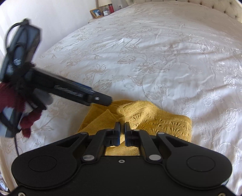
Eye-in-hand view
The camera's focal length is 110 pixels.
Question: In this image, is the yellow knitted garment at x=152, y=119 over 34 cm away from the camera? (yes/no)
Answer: no

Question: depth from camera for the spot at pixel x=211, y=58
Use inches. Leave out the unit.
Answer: 11.0

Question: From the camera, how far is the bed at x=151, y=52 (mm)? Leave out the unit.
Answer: 350

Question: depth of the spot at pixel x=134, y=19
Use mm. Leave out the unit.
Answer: 666

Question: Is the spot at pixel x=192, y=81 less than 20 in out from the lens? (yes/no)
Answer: yes

